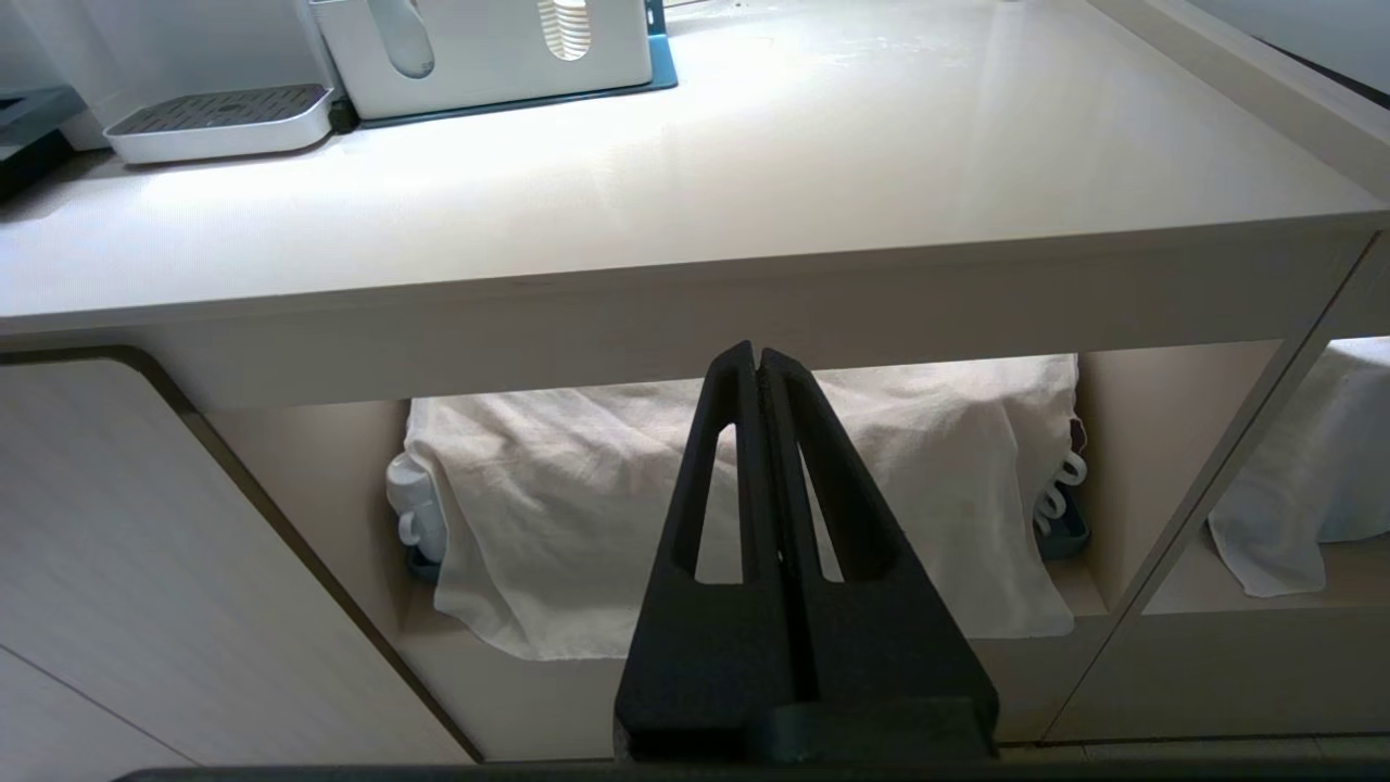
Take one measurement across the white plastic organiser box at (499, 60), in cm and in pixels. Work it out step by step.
Physical size: about 27.8 cm
Endpoints: (336, 60), (652, 60)
Size in the image = 652 - 336 = 316 px
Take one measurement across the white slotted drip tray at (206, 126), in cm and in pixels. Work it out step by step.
Physical size: about 18.6 cm
Endpoints: (107, 137), (328, 114)
Size in the image = sqrt((328 - 107)^2 + (137 - 114)^2) = 222 px
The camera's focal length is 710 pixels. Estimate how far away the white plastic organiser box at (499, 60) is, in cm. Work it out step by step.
Depth = focal length * physical size / size in the image = 710 * 27.8 / 316 = 62.5 cm
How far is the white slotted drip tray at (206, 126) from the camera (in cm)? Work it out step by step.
Depth = focal length * physical size / size in the image = 710 * 18.6 / 222 = 59.5 cm
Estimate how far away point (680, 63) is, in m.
0.705
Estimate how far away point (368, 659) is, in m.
0.806
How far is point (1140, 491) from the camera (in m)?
0.700
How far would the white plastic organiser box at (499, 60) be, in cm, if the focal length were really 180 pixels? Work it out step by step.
Depth = focal length * physical size / size in the image = 180 * 27.8 / 316 = 15.8 cm
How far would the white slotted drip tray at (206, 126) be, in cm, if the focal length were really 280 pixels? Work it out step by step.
Depth = focal length * physical size / size in the image = 280 * 18.6 / 222 = 23.5 cm
